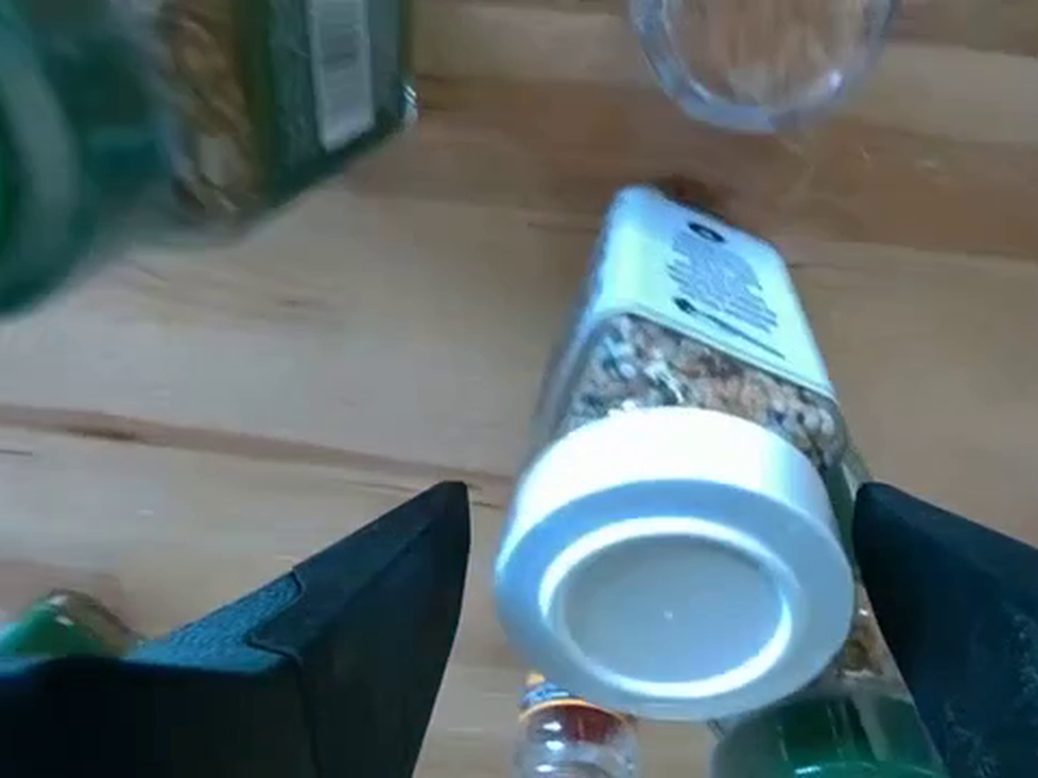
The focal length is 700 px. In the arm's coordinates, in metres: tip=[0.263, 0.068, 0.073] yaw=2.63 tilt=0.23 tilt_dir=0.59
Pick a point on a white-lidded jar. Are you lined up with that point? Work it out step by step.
White-lidded jar: pixel (675, 573)
Spot straight below the gripper: (667, 511)
Error right in the image ≈ 0.001 m
Error up in the image ≈ 0.011 m (measured parallel to the ground, though from here the point appears below the landing spot)
Image right, in the arm's axes = (cos(yaw), sin(yaw)) = (cos(2.63), sin(2.63)) = (-0.872, 0.490)
Image up, in the arm's axes = (-sin(yaw), cos(yaw)) = (-0.490, -0.872)
Move = error right × image right + error up × image up = 0.001 × (-0.872, 0.490) + 0.011 × (-0.490, -0.872) = (-0.006, -0.009) m
Target = tip + move = (0.263, 0.068) + (-0.006, -0.009) = (0.257, 0.059) m
Distance to move = √((-0.006)² + (-0.009)²) = 0.011 m
Lined up (within 0.02 m)? 0.011 < 0.02, so yes
